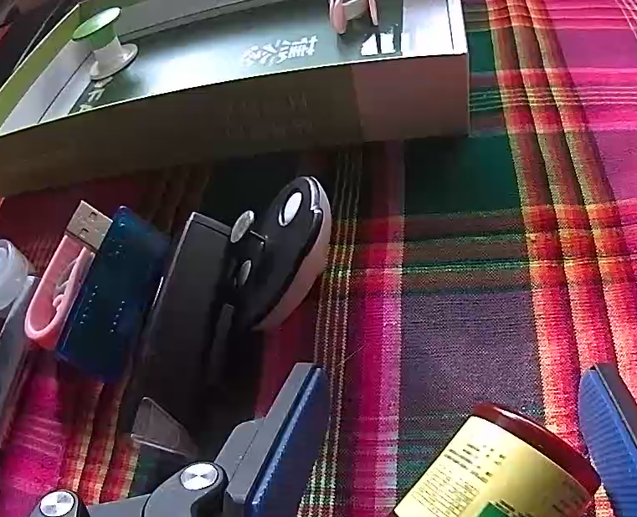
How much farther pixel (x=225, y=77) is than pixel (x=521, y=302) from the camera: 0.103 meters.
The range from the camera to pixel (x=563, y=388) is 0.116 meters.
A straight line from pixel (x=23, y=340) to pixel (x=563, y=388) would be 0.177 meters long.
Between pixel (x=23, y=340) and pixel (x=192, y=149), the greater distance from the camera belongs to pixel (x=192, y=149).
